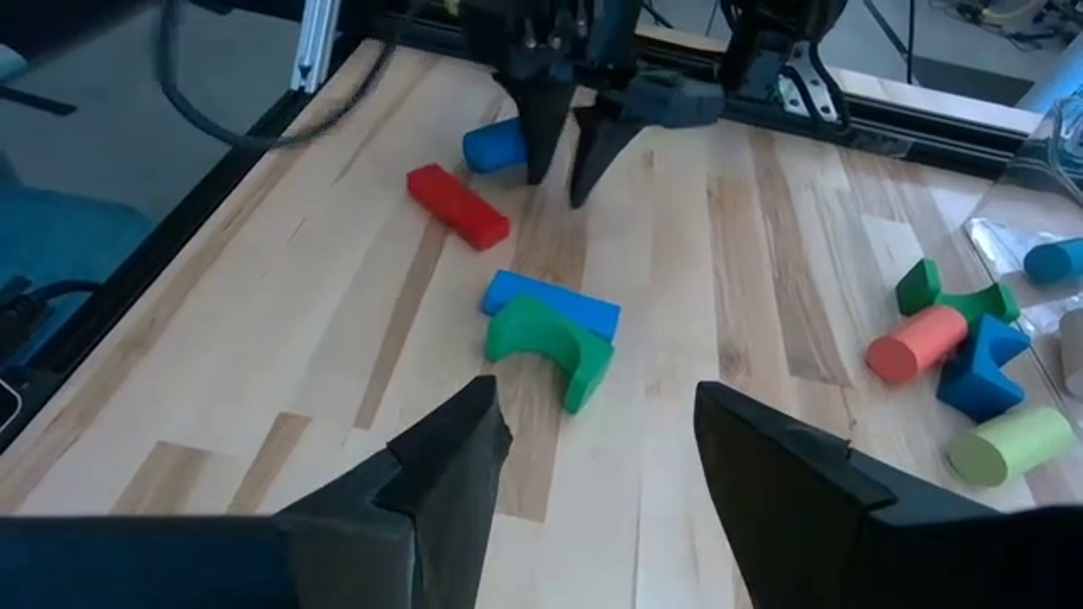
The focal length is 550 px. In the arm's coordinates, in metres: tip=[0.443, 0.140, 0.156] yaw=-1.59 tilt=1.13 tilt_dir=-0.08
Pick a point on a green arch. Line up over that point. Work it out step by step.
Green arch: pixel (550, 344)
Where the gripper would land: below the image
Error right in the image ~ 0.009 m
Error up in the image ~ 0.128 m
Image right, in the arm's axes = (cos(yaw), sin(yaw)) = (cos(-1.59), sin(-1.59)) = (-0.019, -1.000)
Image up, in the arm's axes = (-sin(yaw), cos(yaw)) = (1.000, -0.019)
Move = error right * image right + error up * image up = 0.009 * (-0.019, -1.000) + 0.128 * (1.000, -0.019) = (0.128, -0.011) m
New position = tip + move = (0.443, 0.140) + (0.128, -0.011) = (0.571, 0.129) m
Length of the move = sqrt(0.128**2 + (-0.011)**2) = 0.128 m
Lined up to begin with (within 0.02 m)? 0.128 >= 0.02, so no
